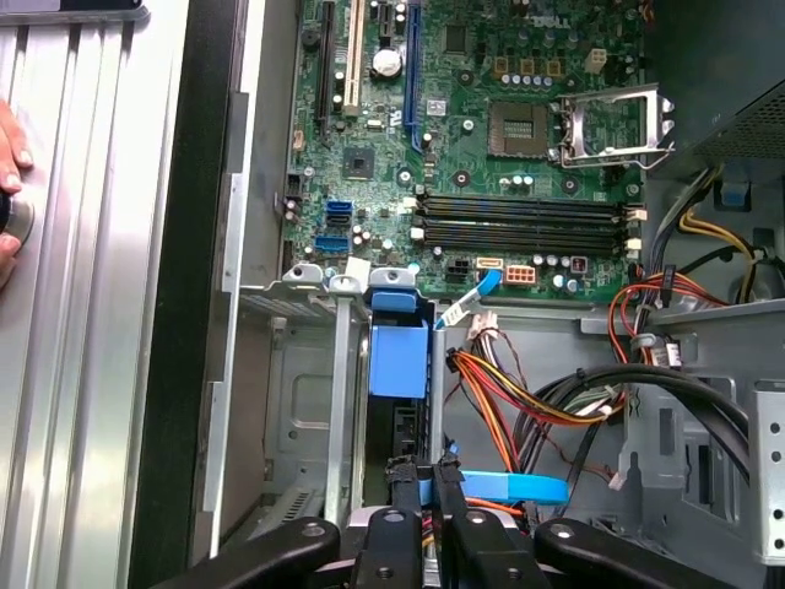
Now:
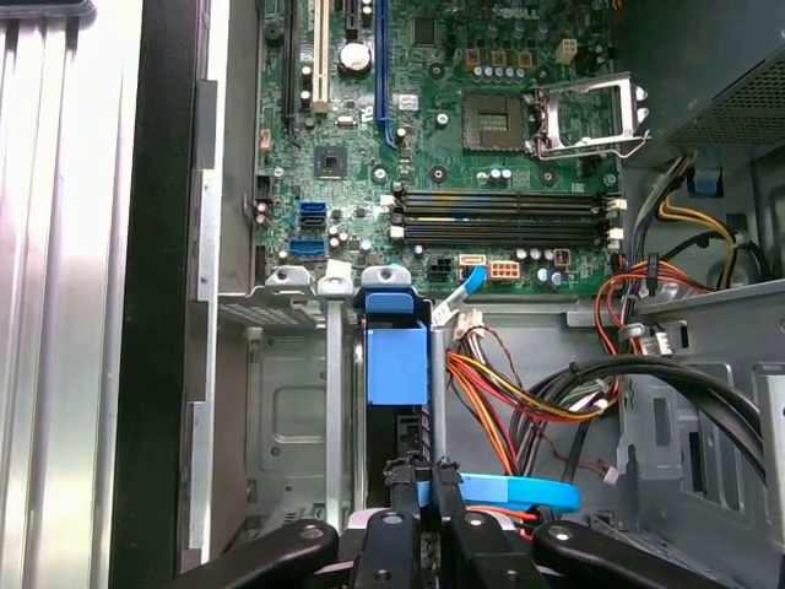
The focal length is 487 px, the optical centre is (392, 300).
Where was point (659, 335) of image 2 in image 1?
[669, 346]
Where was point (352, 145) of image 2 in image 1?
[380, 148]
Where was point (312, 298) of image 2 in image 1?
[327, 294]
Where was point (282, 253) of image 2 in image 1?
[308, 248]
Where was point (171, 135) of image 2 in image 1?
[205, 142]
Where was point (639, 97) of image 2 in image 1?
[665, 109]
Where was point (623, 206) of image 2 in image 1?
[643, 217]
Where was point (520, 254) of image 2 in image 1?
[537, 260]
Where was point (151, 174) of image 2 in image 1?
[186, 177]
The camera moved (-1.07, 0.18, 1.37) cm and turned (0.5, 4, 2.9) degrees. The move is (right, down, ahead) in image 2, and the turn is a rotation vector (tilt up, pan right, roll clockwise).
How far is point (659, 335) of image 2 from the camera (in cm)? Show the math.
Match in image 1: (669, 346)
Lens distortion: small
With the camera's turn undone = (669, 346) rotated by (-0.5, -4, -2.9) degrees = (628, 336)
Shift in x = 628 - 659 = -31 px
Pixels from centre = 628 - 392 = 236 px
Depth = (focal length × move right - pixels from centre × move ahead) / shift = (487 × (-1.07) - 236 × 1.37) / (-31) = (-521.09 - 323.32) / (-31) = -844.41 / (-31) = 27.2 cm
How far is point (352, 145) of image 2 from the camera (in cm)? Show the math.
Match in image 1: (380, 148)
Lens distortion: small
With the camera's turn undone = (380, 148) rotated by (-0.5, -4, -2.9) degrees = (338, 154)
Shift in x = 338 - 352 = -14 px
Pixels from centre = 338 - 392 = -54 px
Depth = (focal length × move right - pixels from centre × move ahead) / shift = (487 × (-1.07) - (-54) × 1.37) / (-14) = (-521.09 - (-73.98)) / (-14) = -447.11 / (-14) = 31.9 cm
